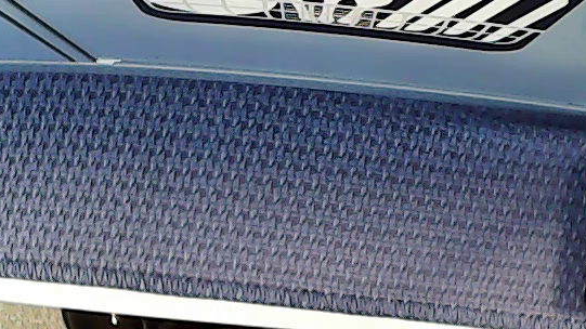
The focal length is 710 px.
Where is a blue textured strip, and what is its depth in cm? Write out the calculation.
Location: (278, 195)
Edge pixels: (303, 306), (325, 92)
Size in pixels = sqrt((325 - 303)**2 + (306 - 92)**2) = 215 px
Physical size ~ 10.5 cm
Distance from the camera = focal length * physical size / size in pixels = 710 * 10.5 / 215 = 34.7 cm
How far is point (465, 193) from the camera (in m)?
0.346
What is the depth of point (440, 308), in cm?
35.5
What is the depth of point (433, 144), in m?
0.342
